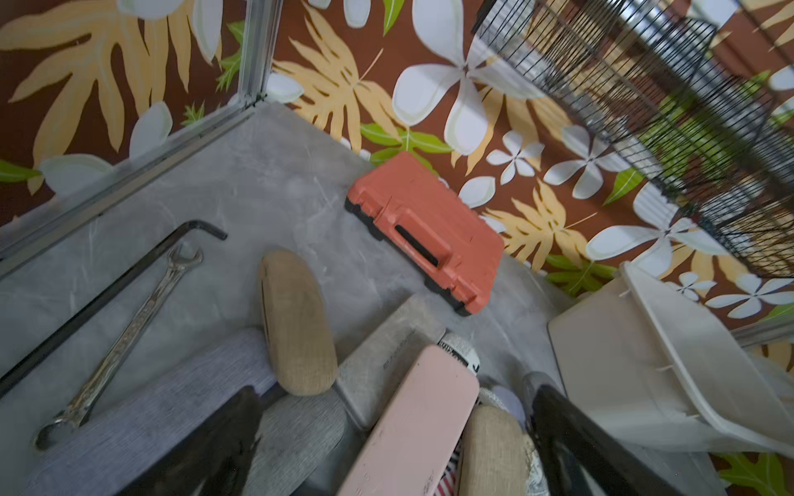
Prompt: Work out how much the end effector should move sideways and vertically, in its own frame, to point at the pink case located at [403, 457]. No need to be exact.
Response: right 0.01 m, then down 0.18 m

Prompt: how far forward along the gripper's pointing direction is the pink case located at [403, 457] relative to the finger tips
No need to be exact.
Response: approximately 0.08 m

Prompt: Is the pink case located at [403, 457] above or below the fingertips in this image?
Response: below

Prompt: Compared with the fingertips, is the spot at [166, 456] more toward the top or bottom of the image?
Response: bottom

